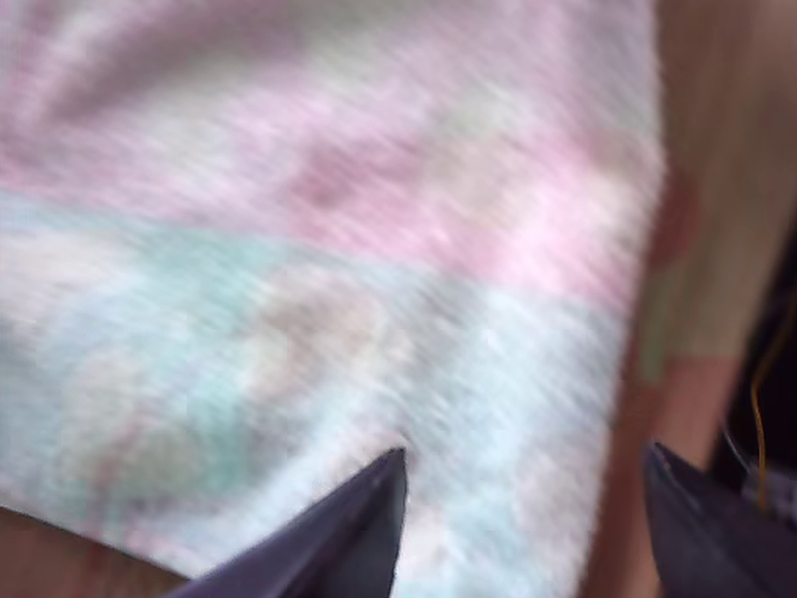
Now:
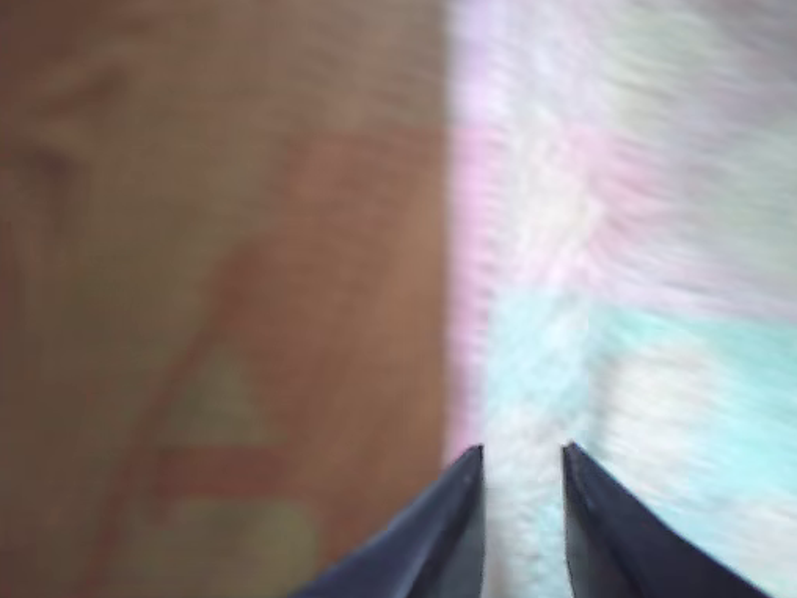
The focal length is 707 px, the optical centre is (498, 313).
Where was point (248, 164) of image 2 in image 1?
out of view
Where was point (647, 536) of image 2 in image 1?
on the gripper
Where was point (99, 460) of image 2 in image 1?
out of view
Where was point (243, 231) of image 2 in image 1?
out of view
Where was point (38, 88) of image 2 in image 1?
out of view
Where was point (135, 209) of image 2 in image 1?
out of view
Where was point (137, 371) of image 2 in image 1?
out of view
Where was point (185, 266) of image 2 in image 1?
out of view
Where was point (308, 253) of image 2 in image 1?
out of view
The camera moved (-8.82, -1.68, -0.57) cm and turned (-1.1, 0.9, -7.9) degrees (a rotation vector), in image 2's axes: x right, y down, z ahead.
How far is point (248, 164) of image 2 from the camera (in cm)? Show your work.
In image 1: out of view, so can't triangulate
Depth ≈ 19.7 cm
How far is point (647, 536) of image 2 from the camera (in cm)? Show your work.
In image 1: it moves with the camera, so can't triangulate
Depth ≈ 9.5 cm
